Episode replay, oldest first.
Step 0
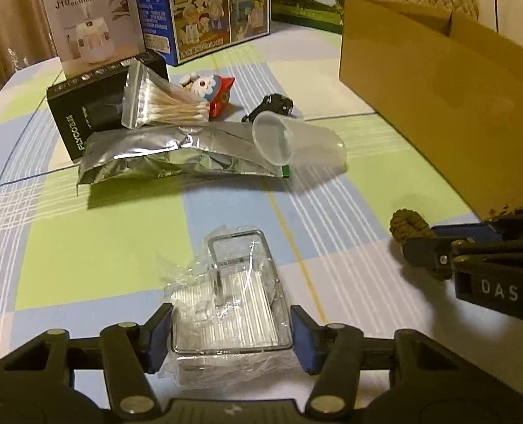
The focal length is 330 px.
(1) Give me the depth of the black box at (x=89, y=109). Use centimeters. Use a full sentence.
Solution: The estimated depth of the black box at (x=89, y=109) from the camera is 28 cm.
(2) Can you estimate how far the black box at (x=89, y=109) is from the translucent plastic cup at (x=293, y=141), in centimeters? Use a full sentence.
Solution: Taking depth into account, the translucent plastic cup at (x=293, y=141) and the black box at (x=89, y=109) are 20 cm apart.
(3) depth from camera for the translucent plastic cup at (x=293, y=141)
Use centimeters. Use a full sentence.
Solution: In this image, the depth of the translucent plastic cup at (x=293, y=141) is roughly 26 cm.
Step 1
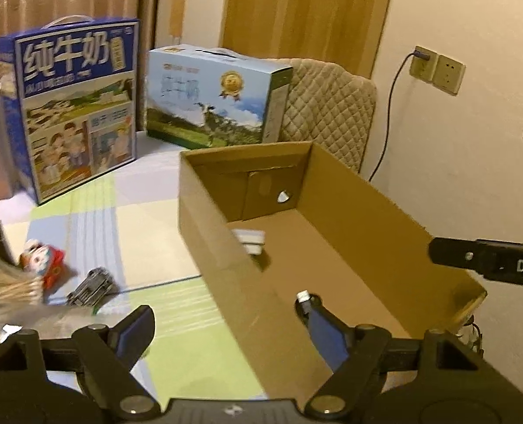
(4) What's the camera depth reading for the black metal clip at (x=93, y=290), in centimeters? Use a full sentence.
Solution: The depth of the black metal clip at (x=93, y=290) is 33 cm.
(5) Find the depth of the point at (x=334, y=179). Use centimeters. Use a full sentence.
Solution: The picture puts the point at (x=334, y=179) at a depth of 47 cm.
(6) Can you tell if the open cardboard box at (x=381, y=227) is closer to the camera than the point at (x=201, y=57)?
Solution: yes
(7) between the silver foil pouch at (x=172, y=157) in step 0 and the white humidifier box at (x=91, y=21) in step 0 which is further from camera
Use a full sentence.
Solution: Out of the silver foil pouch at (x=172, y=157) in step 0 and the white humidifier box at (x=91, y=21) in step 0, the one further from the camera is the white humidifier box.
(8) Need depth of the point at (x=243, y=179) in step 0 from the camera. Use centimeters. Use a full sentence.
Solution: The point at (x=243, y=179) in step 0 lies at roughly 28 cm from the camera.
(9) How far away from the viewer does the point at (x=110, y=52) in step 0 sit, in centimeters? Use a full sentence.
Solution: The point at (x=110, y=52) in step 0 is at a depth of 44 cm.
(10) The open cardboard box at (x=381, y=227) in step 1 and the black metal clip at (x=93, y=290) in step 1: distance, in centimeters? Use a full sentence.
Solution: A straight line from the open cardboard box at (x=381, y=227) in step 1 to the black metal clip at (x=93, y=290) in step 1 would be 36 cm long.
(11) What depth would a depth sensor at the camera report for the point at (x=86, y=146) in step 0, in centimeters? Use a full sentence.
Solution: The depth of the point at (x=86, y=146) in step 0 is 27 cm.
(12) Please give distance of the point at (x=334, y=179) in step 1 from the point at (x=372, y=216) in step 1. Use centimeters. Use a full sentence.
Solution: The 3D distance between the point at (x=334, y=179) in step 1 and the point at (x=372, y=216) in step 1 comes to 8 cm.
